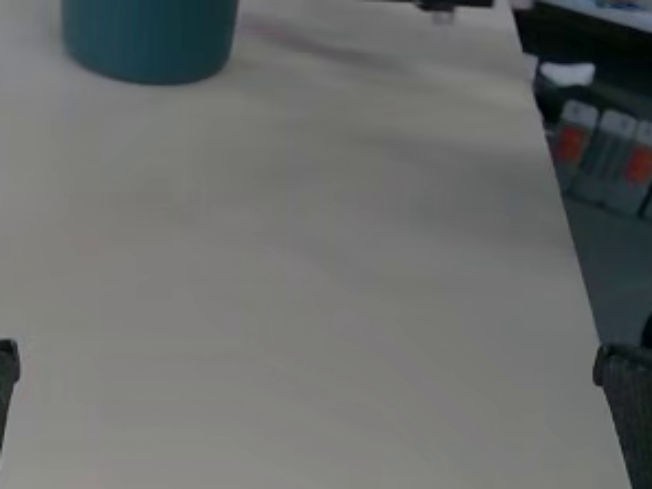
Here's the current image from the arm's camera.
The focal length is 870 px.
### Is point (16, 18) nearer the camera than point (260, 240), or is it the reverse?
point (260, 240)

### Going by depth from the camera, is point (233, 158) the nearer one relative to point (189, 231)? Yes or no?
no

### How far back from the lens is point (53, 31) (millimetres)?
384

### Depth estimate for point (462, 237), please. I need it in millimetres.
314

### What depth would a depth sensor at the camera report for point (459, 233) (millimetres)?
316

